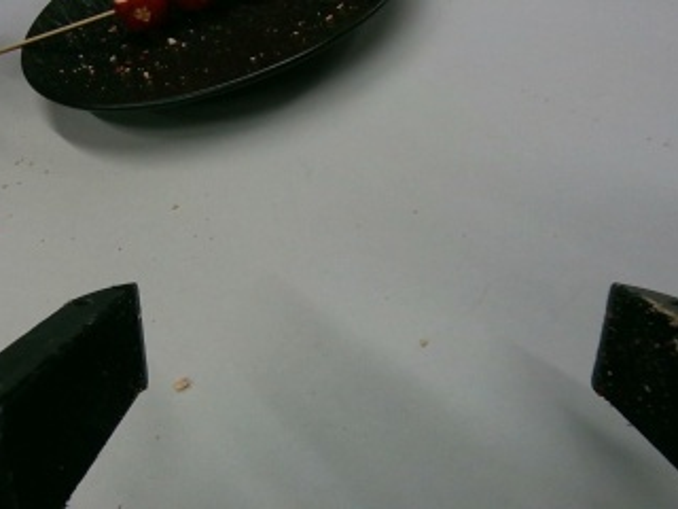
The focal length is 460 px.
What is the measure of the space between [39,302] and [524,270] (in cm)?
16.1

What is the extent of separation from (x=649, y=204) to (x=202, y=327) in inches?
5.44

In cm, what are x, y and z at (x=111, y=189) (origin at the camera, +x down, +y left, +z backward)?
(-2.7, 9.4, -18.7)

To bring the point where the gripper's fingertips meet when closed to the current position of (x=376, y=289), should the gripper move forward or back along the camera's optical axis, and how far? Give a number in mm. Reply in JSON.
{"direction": "forward", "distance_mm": 25}

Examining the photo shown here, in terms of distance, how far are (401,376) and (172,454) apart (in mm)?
63

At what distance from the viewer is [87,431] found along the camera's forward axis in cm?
6.8

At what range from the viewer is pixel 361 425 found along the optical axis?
11.5 cm

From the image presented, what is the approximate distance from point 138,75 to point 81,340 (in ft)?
0.61

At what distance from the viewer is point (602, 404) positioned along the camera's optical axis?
0.355 feet

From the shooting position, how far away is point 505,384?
0.376ft

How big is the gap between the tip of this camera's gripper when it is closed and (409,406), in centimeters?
3.4

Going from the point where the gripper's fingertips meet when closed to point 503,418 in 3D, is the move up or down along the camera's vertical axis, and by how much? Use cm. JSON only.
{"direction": "down", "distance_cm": 3.3}

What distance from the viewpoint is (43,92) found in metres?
0.20

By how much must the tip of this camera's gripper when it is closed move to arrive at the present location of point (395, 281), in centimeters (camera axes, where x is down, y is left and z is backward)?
(0.1, -1.1, -2.5)

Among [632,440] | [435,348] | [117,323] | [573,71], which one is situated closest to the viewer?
[117,323]

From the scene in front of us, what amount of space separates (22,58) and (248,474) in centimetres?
23.4

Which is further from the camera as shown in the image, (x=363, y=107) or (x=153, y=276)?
(x=363, y=107)

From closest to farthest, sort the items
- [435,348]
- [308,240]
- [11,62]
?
1. [435,348]
2. [308,240]
3. [11,62]

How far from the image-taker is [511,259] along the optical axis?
5.31 inches

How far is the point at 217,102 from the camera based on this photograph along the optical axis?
210mm

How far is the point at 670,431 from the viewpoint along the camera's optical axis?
70 mm

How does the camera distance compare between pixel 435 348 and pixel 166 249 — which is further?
pixel 166 249

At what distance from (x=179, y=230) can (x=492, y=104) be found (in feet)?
0.41

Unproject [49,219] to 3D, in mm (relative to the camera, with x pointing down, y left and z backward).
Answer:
(-14, 118, -183)

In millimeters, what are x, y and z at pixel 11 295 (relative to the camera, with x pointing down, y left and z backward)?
(15, 119, -162)

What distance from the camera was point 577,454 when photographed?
103 mm

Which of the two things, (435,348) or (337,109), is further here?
(337,109)
